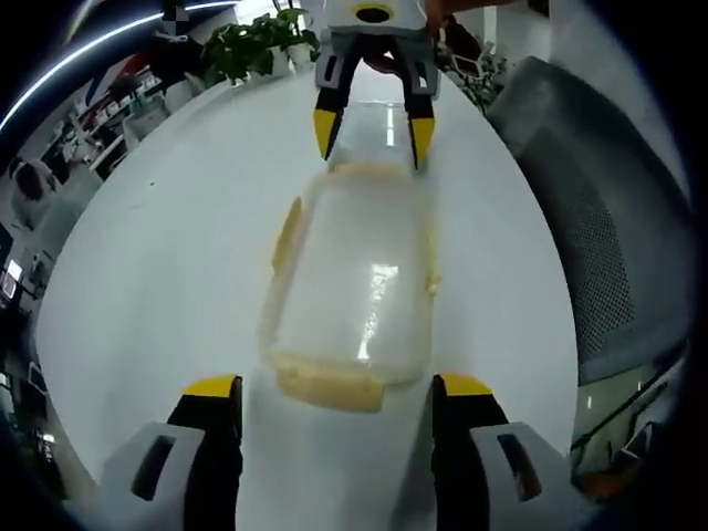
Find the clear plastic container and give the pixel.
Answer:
(356, 290)

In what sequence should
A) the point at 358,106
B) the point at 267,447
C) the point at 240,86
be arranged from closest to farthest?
1. the point at 267,447
2. the point at 358,106
3. the point at 240,86

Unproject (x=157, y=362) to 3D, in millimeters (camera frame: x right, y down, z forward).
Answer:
(-168, 82, 142)

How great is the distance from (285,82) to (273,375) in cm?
74.1

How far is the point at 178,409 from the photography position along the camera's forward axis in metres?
0.06

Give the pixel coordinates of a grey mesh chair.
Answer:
(581, 221)

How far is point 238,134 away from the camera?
1.088ft

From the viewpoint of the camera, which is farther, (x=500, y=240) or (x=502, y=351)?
(x=500, y=240)

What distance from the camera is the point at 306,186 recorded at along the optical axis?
0.22m

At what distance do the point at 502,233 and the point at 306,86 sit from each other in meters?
0.56

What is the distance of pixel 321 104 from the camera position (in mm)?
168

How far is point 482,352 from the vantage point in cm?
12.8

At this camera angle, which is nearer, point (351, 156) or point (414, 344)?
point (414, 344)

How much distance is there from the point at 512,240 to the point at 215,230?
11.14 inches

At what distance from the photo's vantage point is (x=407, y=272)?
16.3 centimetres

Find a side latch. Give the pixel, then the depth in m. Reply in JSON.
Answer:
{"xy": [285, 235], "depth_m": 0.193}

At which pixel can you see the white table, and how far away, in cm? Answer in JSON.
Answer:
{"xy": [166, 254], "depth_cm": 20.3}

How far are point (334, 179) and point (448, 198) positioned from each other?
0.370ft

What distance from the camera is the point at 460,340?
0.443 ft

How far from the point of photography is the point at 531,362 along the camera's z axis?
0.12 m

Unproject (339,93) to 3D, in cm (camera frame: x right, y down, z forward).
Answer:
(-0.8, -15.2, 16.2)
